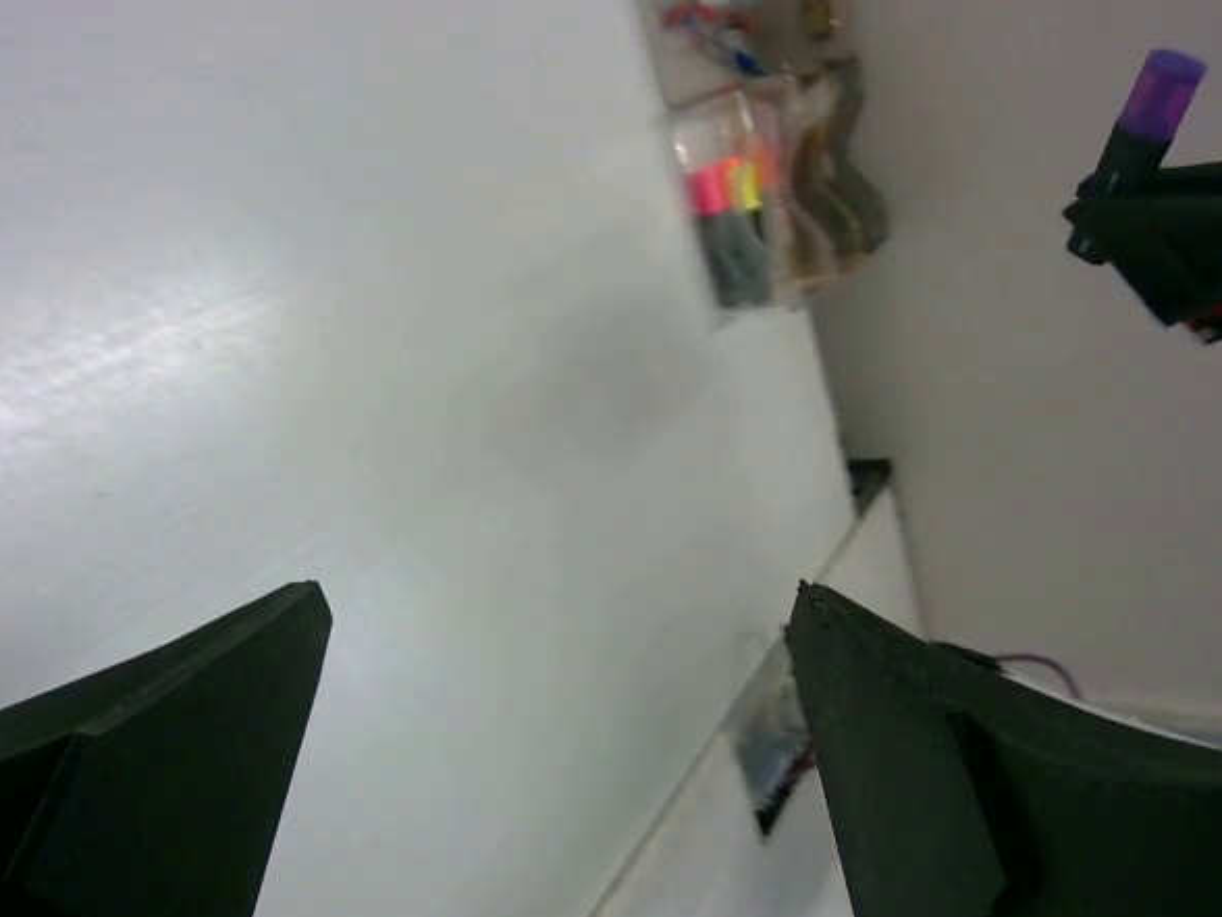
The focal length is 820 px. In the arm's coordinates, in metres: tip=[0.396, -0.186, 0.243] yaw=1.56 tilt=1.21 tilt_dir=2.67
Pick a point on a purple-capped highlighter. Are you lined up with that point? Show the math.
Purple-capped highlighter: pixel (1169, 82)
Going straight down, the gripper lands at: (81, 603)
Offset right in the image ≈ 0.315 m
Offset up in the image ≈ 0.228 m
Image right, in the arm's axes = (cos(yaw), sin(yaw)) = (cos(1.56), sin(1.56)) = (0.011, 1.000)
Image up, in the arm's axes = (-sin(yaw), cos(yaw)) = (-1.000, 0.011)
Move = offset right × image right + offset up × image up = 0.315 × (0.011, 1.000) + 0.228 × (-1.000, 0.011) = (-0.225, 0.318) m
New position = tip + move = (0.396, -0.186) + (-0.225, 0.318) = (0.171, 0.132) m
Distance to move = √((-0.225)² + 0.318²) = 0.390 m
Lined up (within 0.02 m)? 0.390 ≥ 0.02, so no
